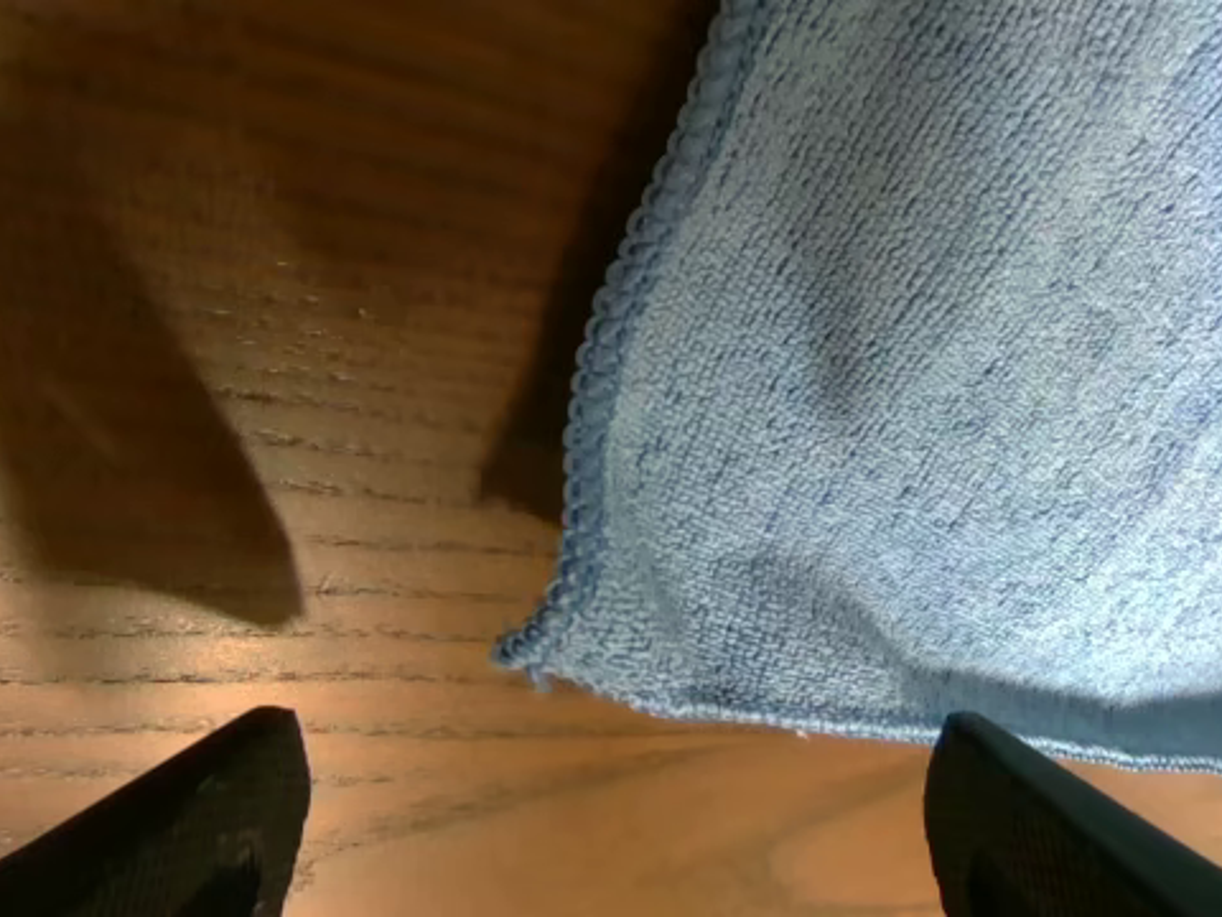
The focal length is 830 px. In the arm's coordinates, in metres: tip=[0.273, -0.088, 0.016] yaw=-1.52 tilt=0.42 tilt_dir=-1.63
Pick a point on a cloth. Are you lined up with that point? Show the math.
Cloth: at (991, 434)
Where the gripper would land: (515, 594)
Gap right in the picture: about 0.079 m
Gap up in the picture: about 0.015 m
Picture right, in the arm's axes = (cos(yaw), sin(yaw)) = (cos(-1.52), sin(-1.52)) = (0.051, -0.999)
Picture up, in the arm's axes = (-sin(yaw), cos(yaw)) = (0.999, 0.051)
Move = gap right * picture right + gap up * picture up = 0.079 * (0.051, -0.999) + 0.015 * (0.999, 0.051) = (0.019, -0.078) m
Target = tip + move = (0.273, -0.088) + (0.019, -0.078) = (0.292, -0.166) m
Length of the move = sqrt(0.019^2 + (-0.078)^2) = 0.080 m
Lined up (within 0.02 m)? 0.080 >= 0.02, so no
